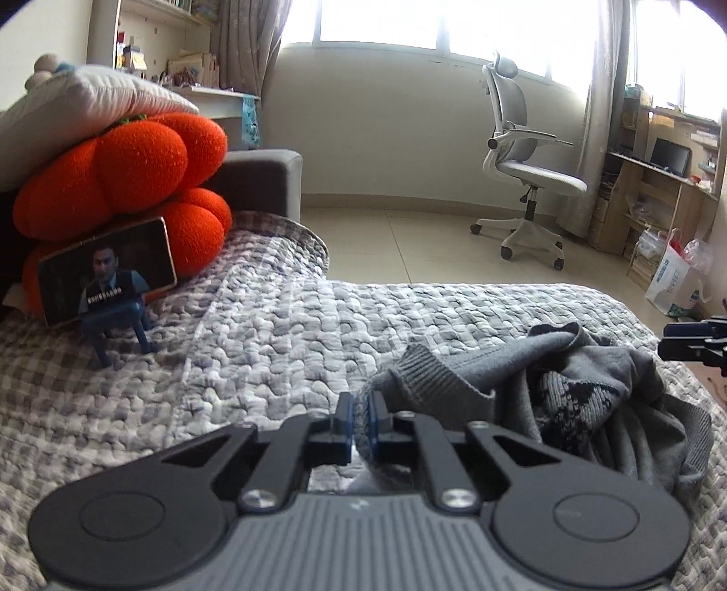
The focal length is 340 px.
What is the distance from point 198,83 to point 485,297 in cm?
180.1

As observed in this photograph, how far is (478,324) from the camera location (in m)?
0.36

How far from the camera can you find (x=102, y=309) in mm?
271

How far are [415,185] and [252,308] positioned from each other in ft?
6.35

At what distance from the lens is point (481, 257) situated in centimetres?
156.3

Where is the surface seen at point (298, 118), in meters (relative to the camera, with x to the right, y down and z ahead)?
(-0.361, -1.215, 1.762)

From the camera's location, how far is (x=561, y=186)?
4.347ft

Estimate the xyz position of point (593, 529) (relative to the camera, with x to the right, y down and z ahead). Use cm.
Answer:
(4.4, 3.9, 4.3)

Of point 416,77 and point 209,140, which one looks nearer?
point 209,140

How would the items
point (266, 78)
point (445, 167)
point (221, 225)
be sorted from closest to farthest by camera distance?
point (221, 225)
point (266, 78)
point (445, 167)

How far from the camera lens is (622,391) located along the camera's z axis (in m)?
0.17

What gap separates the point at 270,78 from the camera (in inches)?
62.88

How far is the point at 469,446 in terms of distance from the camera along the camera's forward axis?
8.7 centimetres

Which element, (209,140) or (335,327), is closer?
(335,327)

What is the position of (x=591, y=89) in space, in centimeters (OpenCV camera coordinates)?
(153.7, -152.2, 143.3)

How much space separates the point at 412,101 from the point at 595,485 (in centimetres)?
217.4

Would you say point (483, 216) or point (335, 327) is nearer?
point (335, 327)

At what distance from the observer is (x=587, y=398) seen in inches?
6.45

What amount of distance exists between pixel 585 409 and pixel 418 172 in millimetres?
2090

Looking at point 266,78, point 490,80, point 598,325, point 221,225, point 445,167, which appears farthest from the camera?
point 445,167

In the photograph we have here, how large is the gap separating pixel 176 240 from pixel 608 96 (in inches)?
97.92

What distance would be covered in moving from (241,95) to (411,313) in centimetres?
148.6

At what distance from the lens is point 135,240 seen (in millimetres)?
289
